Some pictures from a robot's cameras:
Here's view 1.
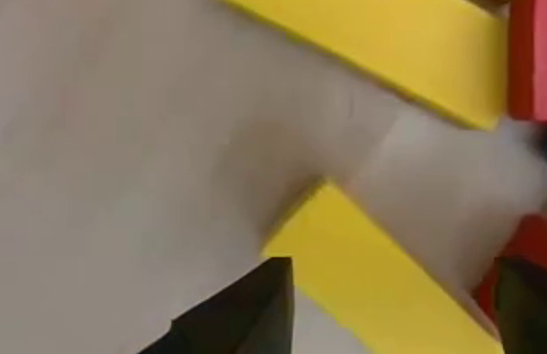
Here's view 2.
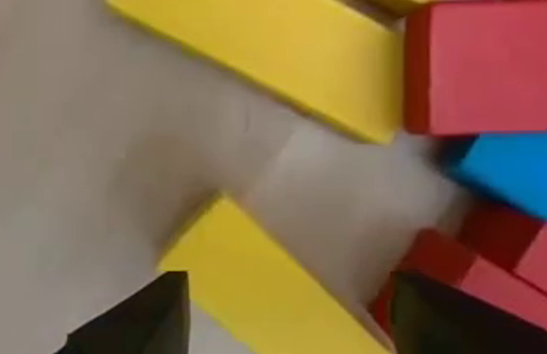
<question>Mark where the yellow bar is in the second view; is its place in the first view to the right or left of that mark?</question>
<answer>right</answer>
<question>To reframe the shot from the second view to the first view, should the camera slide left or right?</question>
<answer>left</answer>
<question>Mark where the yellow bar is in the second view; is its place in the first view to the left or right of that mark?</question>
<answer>right</answer>
